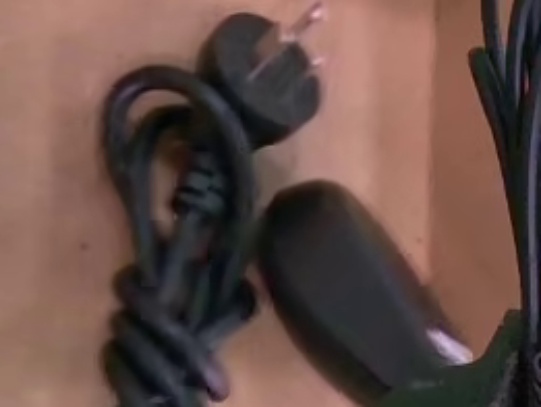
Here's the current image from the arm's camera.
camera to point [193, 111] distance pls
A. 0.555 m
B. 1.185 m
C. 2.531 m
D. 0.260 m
D
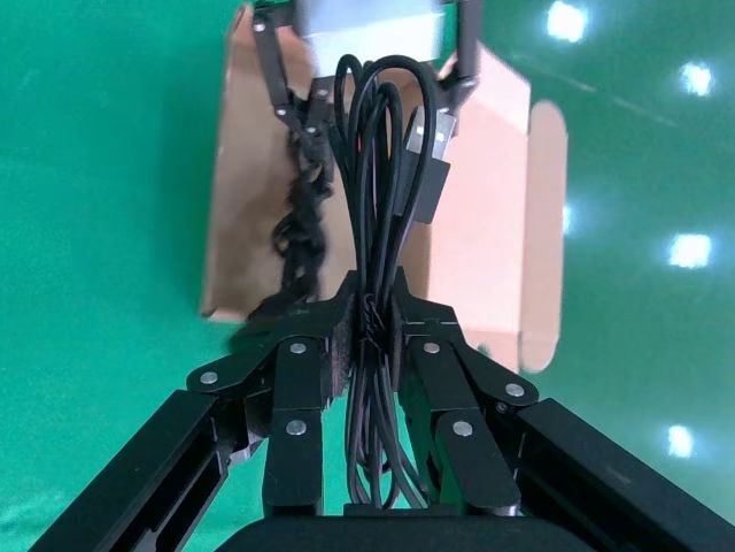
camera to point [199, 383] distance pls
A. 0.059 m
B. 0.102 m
B
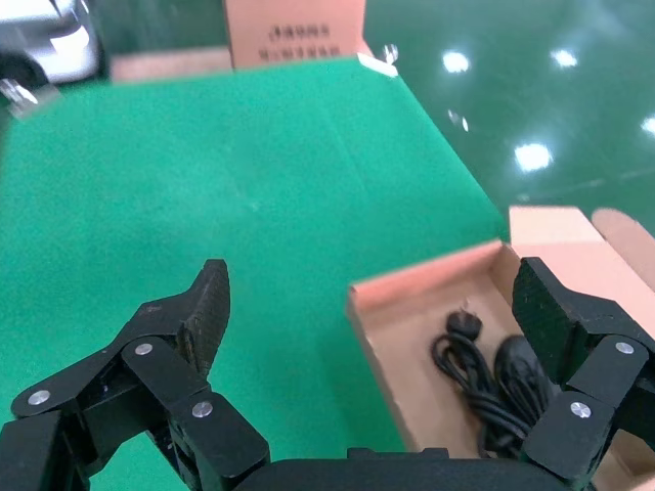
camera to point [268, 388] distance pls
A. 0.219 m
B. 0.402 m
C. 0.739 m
B
